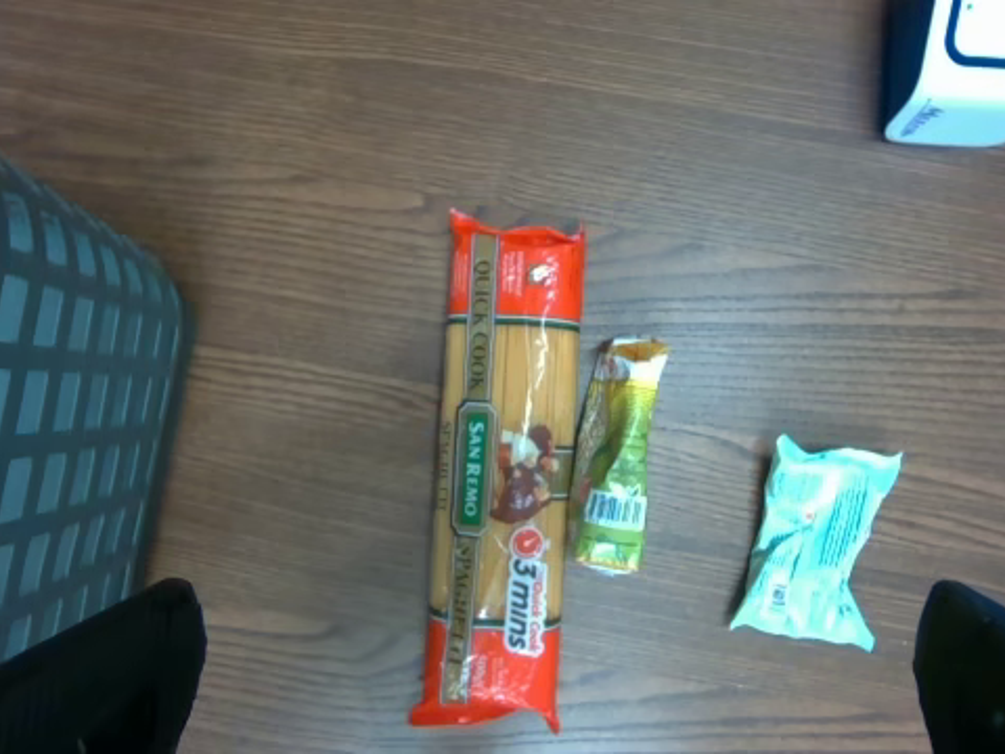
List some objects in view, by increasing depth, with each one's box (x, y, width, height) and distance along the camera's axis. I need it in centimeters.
1. green yellow snack packet: [570, 339, 98, 235]; 38.6 cm
2. red spaghetti packet: [410, 212, 176, 521]; 40.5 cm
3. light blue packet: [731, 436, 171, 215]; 42.2 cm

